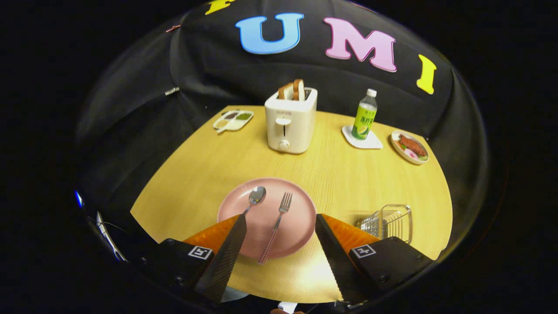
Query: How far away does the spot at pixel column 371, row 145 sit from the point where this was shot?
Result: 0.430 m
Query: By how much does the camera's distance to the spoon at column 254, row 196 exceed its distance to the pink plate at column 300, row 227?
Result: 0.047 m
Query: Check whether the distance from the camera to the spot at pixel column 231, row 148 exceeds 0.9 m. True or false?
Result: False
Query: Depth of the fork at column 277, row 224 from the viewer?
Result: 0.263 m
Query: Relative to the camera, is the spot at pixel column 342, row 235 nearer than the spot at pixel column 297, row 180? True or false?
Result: True
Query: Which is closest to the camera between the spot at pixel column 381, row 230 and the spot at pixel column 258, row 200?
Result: The spot at pixel column 381, row 230
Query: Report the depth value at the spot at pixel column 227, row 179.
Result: 0.356 m
